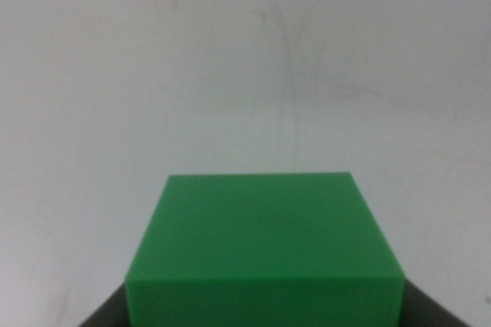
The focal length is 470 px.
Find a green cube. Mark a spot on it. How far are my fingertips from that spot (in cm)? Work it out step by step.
Where the fingertips would meet: at (269, 301), depth ≈ 11.9 cm
Green cube: at (264, 279), depth ≈ 9.2 cm
Ahead = object depth − fingertip depth = 9.2 − 11.9 = -2.7 cm
Right of the fingertips ≈ -0.2 cm
Down from the fingertips ≈ -1.1 cm
Distance = √(ahead² + right² + down²) = √((-2.7)² + (-0.2)² + (-1.1)²) = 2.9 cm
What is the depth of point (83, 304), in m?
0.205
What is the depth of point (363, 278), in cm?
9.7
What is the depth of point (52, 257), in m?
0.194
